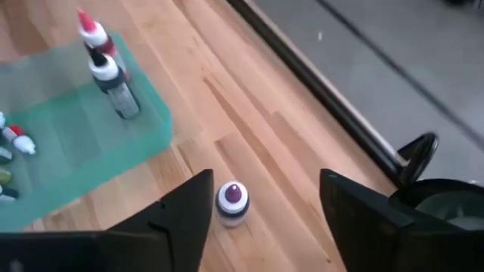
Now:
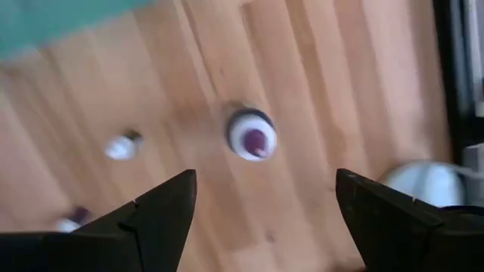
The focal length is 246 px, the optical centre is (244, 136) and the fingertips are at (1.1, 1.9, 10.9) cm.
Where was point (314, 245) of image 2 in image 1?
out of view
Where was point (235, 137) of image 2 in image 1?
[221, 195]
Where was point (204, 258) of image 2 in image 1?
out of view
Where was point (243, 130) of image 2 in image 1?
[224, 187]
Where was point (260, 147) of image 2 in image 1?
[238, 195]
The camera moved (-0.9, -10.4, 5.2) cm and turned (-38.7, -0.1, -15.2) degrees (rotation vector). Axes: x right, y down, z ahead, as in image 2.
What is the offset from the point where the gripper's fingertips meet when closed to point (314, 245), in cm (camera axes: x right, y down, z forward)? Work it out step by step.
In image 1: out of view, so can't triangulate
Estimated depth: about 29.2 cm
Right of the camera: about 8.4 cm
Down from the camera: about 13.1 cm
From the fingertips = (right, down, depth) - fingertips = (8.4, 13.1, 29.2) - (1.1, 1.9, 10.9) = (7.3, 11.2, 18.3) cm
Would closing now pinch that exact spot? no
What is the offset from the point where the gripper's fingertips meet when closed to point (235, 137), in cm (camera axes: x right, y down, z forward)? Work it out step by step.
In image 1: (221, 195)
Lens distortion: small
Corrected for the turn = (221, 195) rotated by (38.7, 0.1, 15.2) degrees = (228, 13)
Parallax in y = 13 - 137 = -124 px
Pixels from centre = 13 - 136 = -123 px
Depth = (focal length * move down - pixels from centre * move ahead) / parallax = (246 * (-10.4) - (-123) * 5.2) / (-124) = (-2558.4 - (-639.6)) / (-124) = -1918.8 / (-124) = 15.5 cm
Right of the camera = (x - centre x) * depth / focal length = (235 - 244) * 15.5 / 246 = -0.6 cm
Down from the camera = (y - centre y) * depth / focal length = (137 - 136) * 15.5 / 246 = 0.1 cm
From the fingertips = (right, down, depth) - fingertips = (-0.6, 0.1, 15.5) - (1.1, 1.9, 10.9) = (-1.7, -1.8, 4.6) cm
Would closing now pinch that exact spot? no
